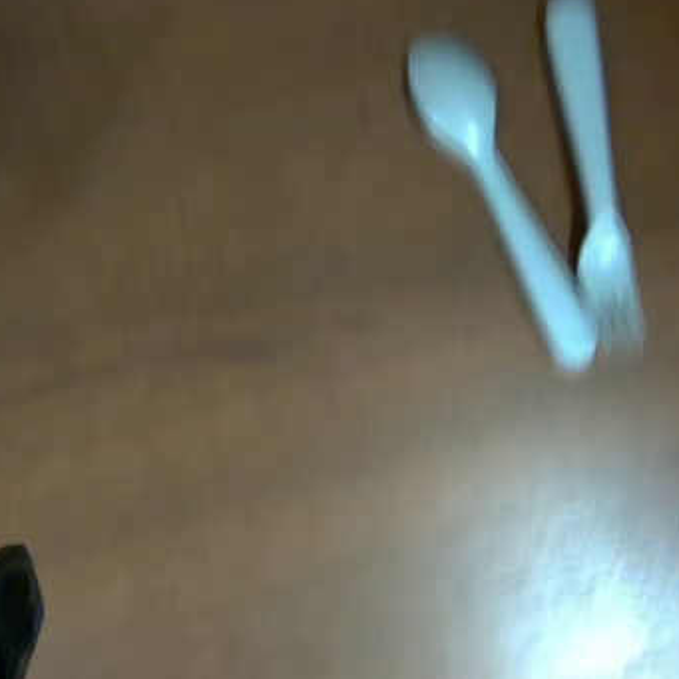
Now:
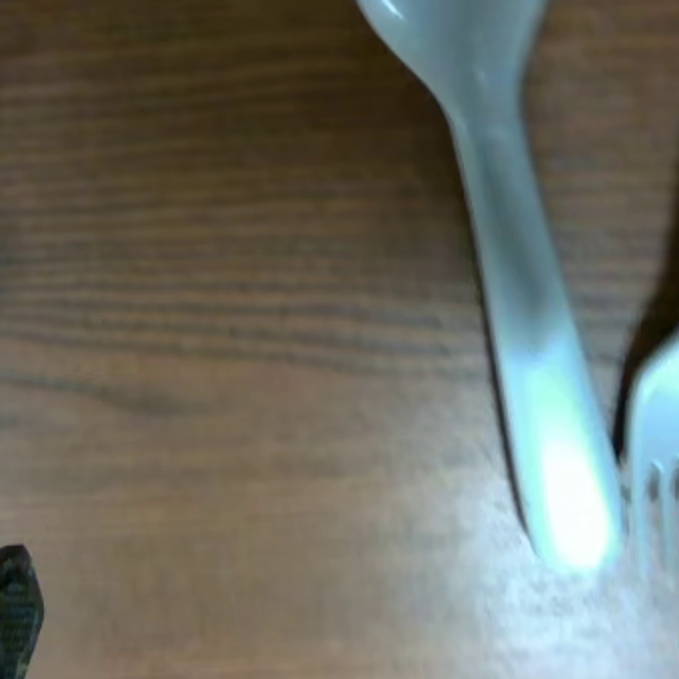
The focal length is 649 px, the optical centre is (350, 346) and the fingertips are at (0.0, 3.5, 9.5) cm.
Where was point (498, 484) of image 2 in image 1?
[527, 333]
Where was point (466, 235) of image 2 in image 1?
[484, 212]
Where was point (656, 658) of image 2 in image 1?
[631, 412]
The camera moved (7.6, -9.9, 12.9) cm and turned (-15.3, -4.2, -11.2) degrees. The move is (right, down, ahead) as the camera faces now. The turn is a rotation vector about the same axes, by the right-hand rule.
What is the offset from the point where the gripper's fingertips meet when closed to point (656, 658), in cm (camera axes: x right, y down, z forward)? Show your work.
Same point in image 1: (631, 412)
Lens distortion: small
Corrected for the turn = (631, 412) rotated by (15.3, 4.2, 11.2) degrees = (687, 298)
Shift in y = 298 − 658 = -360 px
Pixels from centre = 298 − 346 = -48 px
Depth = (focal length × move down − pixels from centre × move ahead) / shift = (649 × (-9.9) − (-48) × 12.9) / (-360) = (-6425.1 − (-619.2)) / (-360) = -5805.9 / (-360) = 16.1 cm
Right of the camera = (x − centre x) × depth / focal length = (656 − 350) × 16.1 / 649 = 7.6 cm
Down from the camera = (y − centre y) × depth / focal length = (658 − 346) × 16.1 / 649 = 7.7 cm
Offset = (right, down, depth) − fingertips = (7.6, 7.7, 16.1) − (0.0, 3.5, 9.5) = (7.6, 4.2, 6.6) cm
Between the fingers? no
